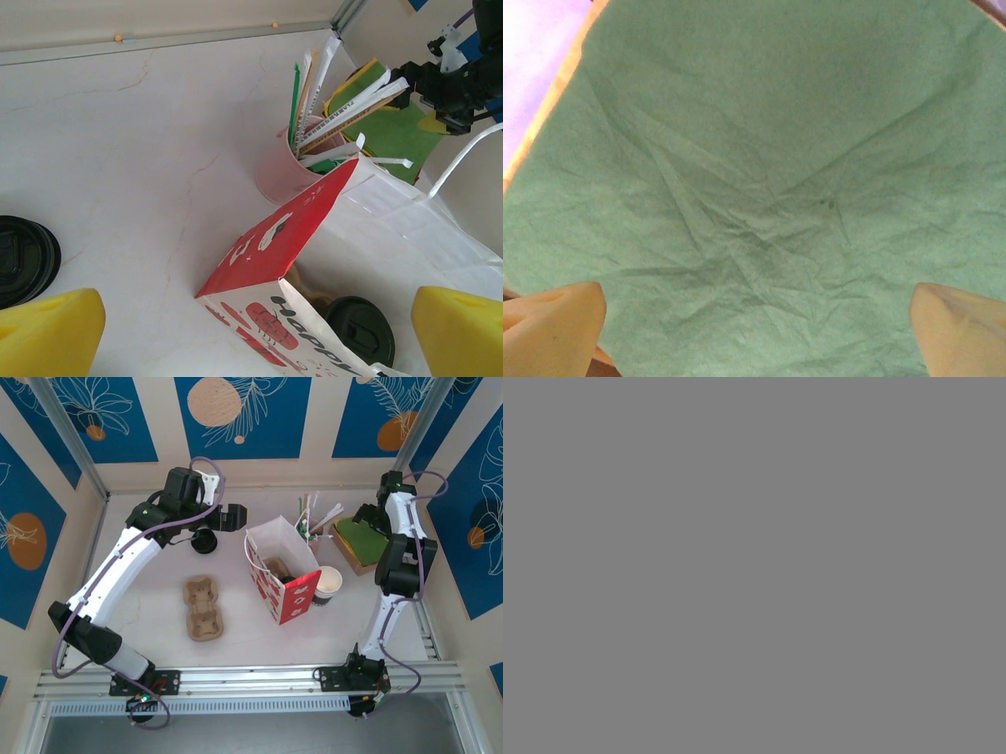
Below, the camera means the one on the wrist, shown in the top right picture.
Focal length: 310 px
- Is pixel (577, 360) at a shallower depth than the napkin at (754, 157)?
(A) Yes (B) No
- A
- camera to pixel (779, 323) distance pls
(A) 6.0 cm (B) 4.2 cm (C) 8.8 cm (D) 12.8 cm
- D
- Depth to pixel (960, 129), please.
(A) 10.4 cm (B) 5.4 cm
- A
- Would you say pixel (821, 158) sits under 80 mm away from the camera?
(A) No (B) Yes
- A
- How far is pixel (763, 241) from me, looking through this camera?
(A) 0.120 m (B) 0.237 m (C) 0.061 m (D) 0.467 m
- A
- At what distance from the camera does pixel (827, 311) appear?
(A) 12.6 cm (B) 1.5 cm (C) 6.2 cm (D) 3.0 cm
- A
